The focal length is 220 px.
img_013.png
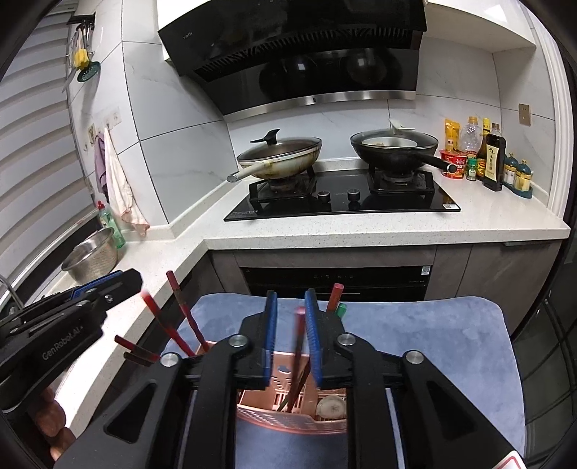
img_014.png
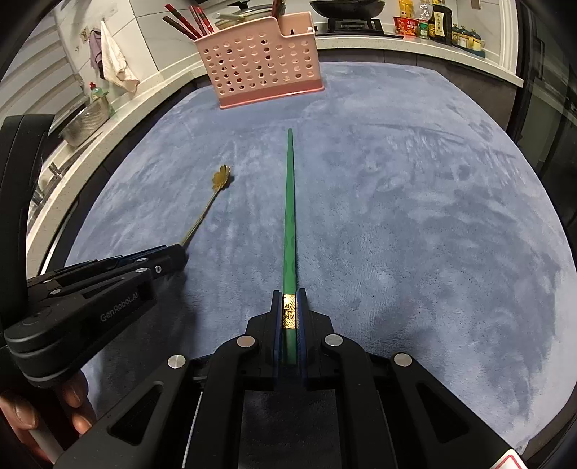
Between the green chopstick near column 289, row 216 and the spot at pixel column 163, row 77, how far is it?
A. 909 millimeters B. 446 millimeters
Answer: A.
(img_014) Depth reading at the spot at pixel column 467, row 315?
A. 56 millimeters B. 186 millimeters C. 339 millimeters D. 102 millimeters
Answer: D.
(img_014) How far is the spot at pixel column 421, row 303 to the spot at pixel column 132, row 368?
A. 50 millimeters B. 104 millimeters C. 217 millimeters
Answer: C.
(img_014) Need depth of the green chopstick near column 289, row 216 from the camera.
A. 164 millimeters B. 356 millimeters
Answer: A.
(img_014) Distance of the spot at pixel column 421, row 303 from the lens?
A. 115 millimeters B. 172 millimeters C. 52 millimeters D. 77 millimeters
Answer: A.
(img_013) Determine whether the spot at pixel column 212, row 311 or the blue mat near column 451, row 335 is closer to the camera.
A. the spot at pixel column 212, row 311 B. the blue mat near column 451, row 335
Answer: B.
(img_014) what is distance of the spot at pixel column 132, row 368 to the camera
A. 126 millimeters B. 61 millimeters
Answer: A.
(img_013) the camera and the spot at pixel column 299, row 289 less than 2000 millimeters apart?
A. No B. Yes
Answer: B.
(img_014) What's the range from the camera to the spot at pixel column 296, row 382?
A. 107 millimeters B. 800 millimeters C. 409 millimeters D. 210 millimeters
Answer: A.
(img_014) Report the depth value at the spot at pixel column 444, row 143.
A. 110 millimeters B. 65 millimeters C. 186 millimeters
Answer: C.
